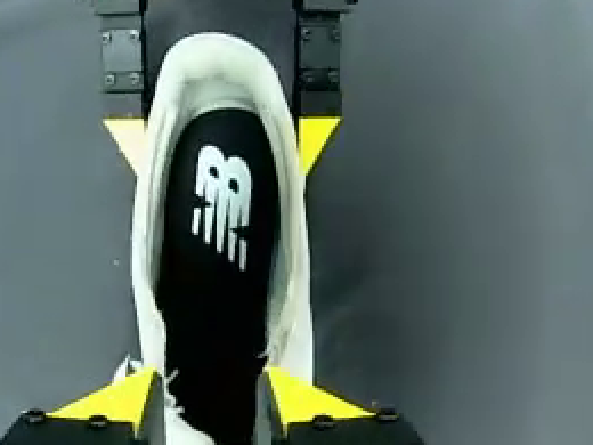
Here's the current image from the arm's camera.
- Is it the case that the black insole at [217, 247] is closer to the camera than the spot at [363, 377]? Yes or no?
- Yes.
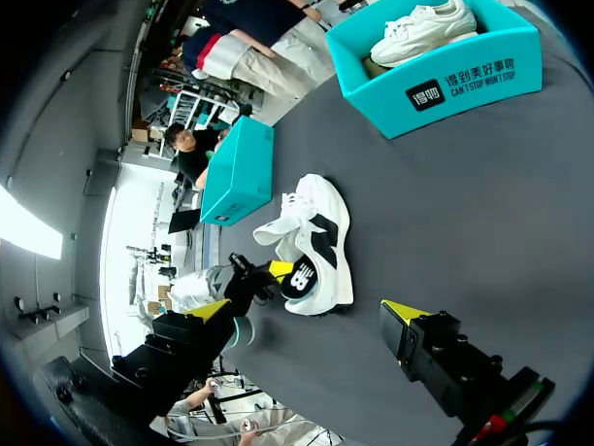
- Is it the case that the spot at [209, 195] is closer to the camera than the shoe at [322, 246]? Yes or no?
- No.
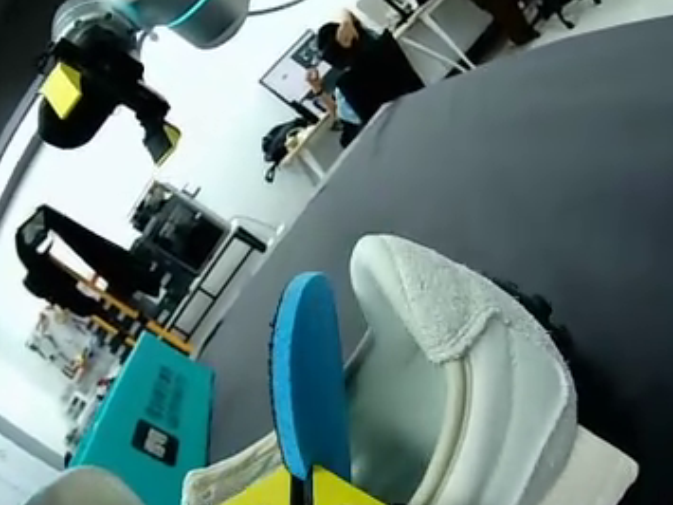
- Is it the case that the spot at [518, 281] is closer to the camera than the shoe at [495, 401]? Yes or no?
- No.
